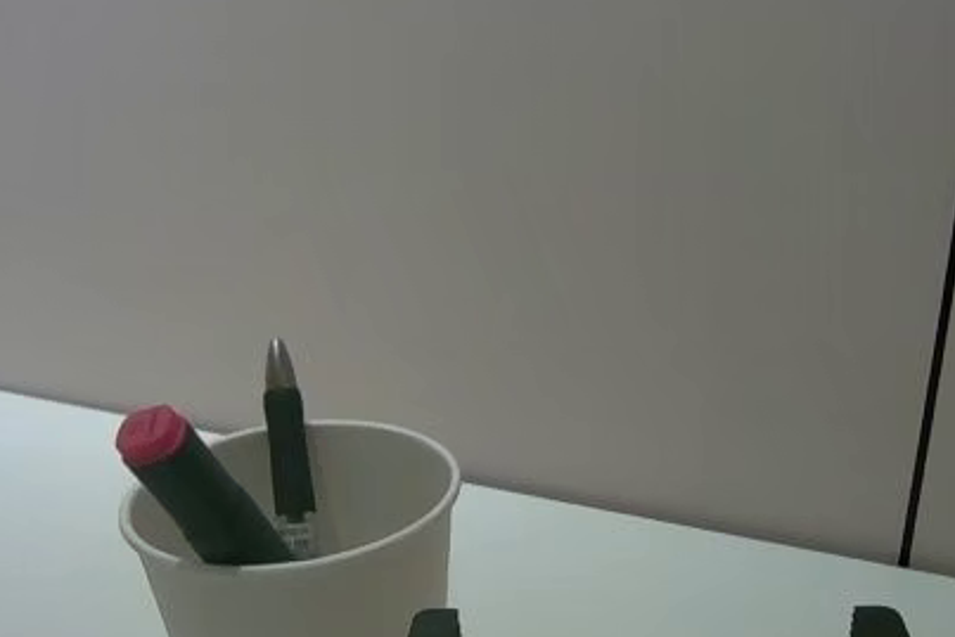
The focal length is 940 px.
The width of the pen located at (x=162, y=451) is 15 millimeters.
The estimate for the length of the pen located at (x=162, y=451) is 45 millimeters.
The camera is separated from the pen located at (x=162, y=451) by 195 millimeters.
